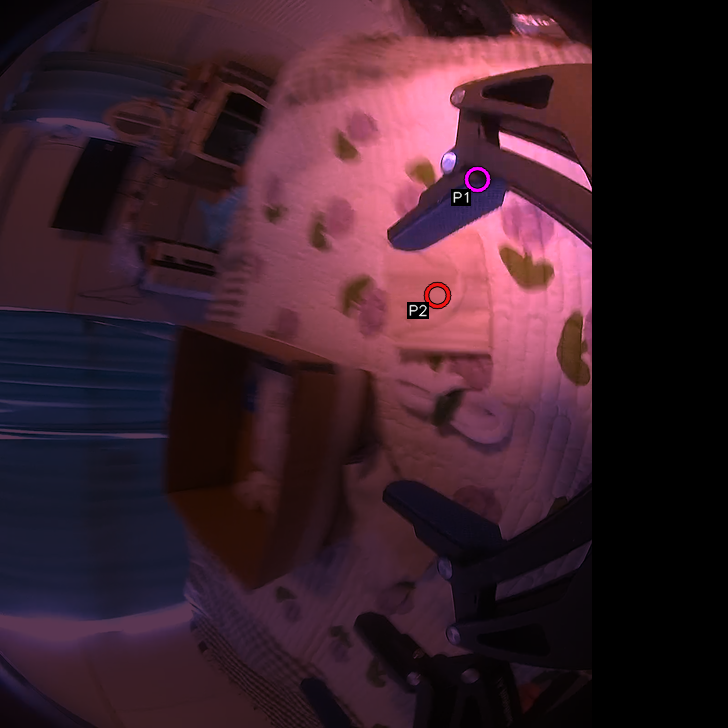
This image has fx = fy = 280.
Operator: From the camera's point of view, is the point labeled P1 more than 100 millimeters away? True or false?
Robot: false
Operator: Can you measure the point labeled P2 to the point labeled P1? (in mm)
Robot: 156 millimeters
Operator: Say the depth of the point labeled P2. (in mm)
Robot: 197 millimeters
